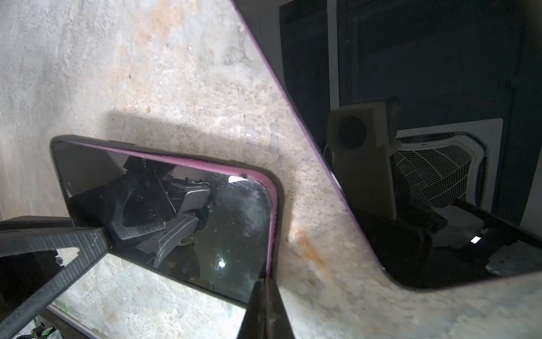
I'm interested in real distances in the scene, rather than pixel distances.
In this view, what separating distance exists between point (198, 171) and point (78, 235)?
0.305 feet

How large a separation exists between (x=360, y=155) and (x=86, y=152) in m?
0.153

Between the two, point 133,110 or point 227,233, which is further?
point 133,110

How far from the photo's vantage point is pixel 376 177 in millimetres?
67

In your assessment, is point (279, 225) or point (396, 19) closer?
point (396, 19)

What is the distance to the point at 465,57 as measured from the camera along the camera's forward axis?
5.2 centimetres

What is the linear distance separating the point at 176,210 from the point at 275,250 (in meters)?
0.058

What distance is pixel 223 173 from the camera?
0.298 ft

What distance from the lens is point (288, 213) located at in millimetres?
92

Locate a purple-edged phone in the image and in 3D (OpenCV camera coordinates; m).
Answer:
(164, 211), at (-0.055, 0.015, 0.109)

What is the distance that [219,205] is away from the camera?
9.6 cm

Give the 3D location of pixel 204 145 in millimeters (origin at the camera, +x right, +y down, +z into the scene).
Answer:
(-32, -20, 107)

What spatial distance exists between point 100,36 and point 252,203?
0.151 meters

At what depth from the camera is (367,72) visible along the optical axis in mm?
62

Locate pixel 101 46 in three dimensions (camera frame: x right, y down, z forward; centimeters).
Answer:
(-10.9, -8.8, 13.0)

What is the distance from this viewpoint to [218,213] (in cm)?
9.8

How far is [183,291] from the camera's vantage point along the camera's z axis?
14.0 centimetres

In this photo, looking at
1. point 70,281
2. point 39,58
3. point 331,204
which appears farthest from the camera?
point 39,58
